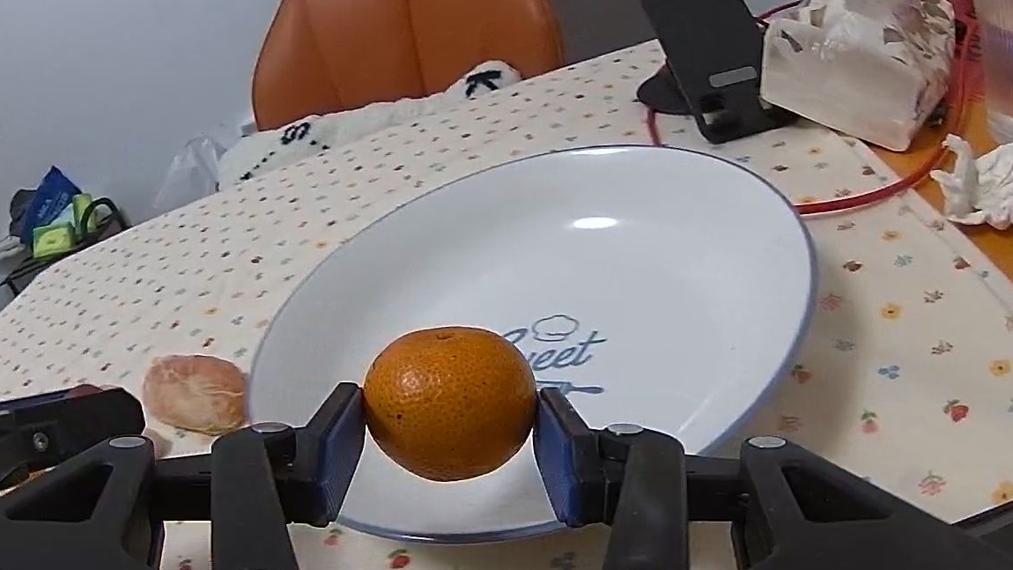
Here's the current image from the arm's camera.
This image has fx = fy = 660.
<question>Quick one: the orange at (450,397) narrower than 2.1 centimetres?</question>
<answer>nope</answer>
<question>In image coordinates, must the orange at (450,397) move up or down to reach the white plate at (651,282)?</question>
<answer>up</answer>
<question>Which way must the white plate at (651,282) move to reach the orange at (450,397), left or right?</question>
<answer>left</answer>
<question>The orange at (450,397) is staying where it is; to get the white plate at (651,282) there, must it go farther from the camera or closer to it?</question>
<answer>closer</answer>
